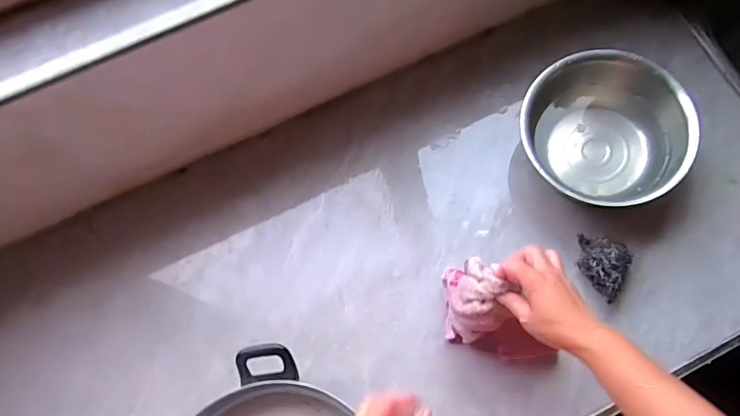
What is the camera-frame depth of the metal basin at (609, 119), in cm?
69.0
